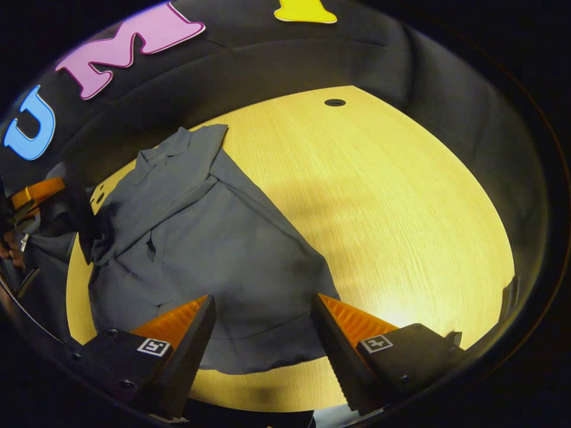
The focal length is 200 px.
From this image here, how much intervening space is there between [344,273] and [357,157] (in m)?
0.204

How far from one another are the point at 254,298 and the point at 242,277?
0.107 feet

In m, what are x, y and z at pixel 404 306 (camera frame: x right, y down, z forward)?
(0.136, 0.110, 0.155)

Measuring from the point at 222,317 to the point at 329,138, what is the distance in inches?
14.16

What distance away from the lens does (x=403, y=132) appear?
0.982 feet

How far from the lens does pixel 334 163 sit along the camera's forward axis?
28.7cm

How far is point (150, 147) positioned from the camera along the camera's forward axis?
0.489 metres

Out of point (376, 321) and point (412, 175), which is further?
point (412, 175)

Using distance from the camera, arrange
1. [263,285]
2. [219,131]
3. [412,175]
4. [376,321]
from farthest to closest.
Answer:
1. [219,131]
2. [412,175]
3. [263,285]
4. [376,321]

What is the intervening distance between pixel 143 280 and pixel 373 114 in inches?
23.12

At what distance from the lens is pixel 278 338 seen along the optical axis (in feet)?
0.523

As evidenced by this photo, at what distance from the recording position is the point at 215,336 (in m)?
0.163

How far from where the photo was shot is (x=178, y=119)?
0.434 meters

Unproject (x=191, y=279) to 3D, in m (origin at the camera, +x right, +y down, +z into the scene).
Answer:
(-0.122, 0.098, 0.216)

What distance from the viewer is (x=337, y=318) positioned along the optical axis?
10.2 cm

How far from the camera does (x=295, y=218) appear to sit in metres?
0.248

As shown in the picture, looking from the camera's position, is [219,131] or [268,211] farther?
[219,131]

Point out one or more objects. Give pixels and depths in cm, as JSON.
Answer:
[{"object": "grey shirt", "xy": [209, 238], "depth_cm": 25.2}, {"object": "bench", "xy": [398, 214], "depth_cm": 21.7}]
